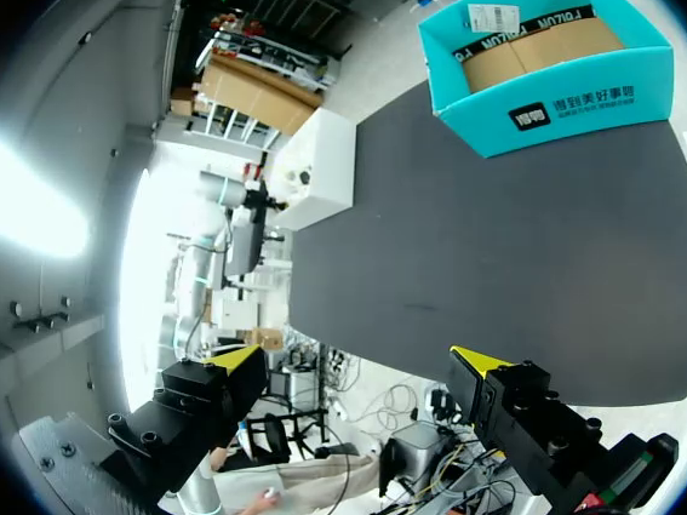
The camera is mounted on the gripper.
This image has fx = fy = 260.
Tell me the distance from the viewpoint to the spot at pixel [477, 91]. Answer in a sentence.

Along the camera's viewing axis, the spot at pixel [477, 91] is 39.4 centimetres out.

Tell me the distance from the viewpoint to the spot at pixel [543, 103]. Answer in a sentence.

Along the camera's viewing axis, the spot at pixel [543, 103] is 21.5 centimetres out.

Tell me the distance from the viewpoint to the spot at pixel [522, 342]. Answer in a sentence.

Along the camera's viewing axis, the spot at pixel [522, 342] is 30.2 centimetres out.

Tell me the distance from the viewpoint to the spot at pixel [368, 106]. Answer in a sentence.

Along the camera's viewing axis, the spot at pixel [368, 106] is 218.0 centimetres out.

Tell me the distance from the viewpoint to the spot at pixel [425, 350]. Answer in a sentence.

Along the camera's viewing axis, the spot at pixel [425, 350] is 45.3 centimetres out.

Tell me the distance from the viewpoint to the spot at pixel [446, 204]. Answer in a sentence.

Along the camera's viewing axis, the spot at pixel [446, 204] is 46.0 centimetres out.

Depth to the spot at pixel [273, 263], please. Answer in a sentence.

Along the camera's viewing axis, the spot at pixel [273, 263] is 188.9 centimetres out.

